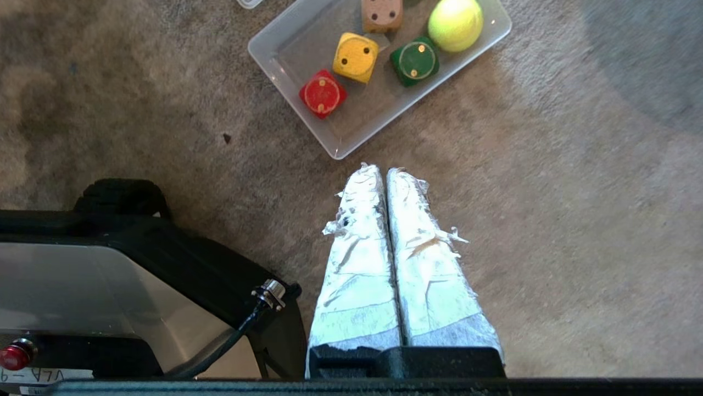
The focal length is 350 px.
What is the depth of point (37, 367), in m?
0.354
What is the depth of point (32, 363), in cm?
35.2
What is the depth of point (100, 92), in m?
0.516
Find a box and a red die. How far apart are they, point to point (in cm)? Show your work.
Box: at (351, 144), depth ≈ 47.1 cm
Red die: at (322, 93), depth ≈ 45.7 cm
Gap in the image plane ≈ 7.5 cm
Depth gap = 47.1 - 45.7 = 1.4 cm
Total distance = sqrt(gap in the image plane^2 + depth gap^2) = sqrt(7.5^2 + 1.4^2) = 7.6 cm
